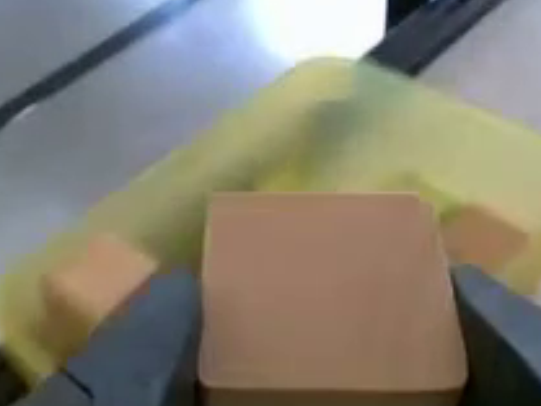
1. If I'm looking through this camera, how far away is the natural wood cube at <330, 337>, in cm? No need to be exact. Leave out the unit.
9
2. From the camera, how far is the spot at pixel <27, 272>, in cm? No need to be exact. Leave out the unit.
28
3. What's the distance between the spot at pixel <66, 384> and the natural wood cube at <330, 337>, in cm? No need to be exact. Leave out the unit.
3
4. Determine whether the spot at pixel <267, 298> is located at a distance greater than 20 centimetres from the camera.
No.
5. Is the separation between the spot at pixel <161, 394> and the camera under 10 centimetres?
Yes.
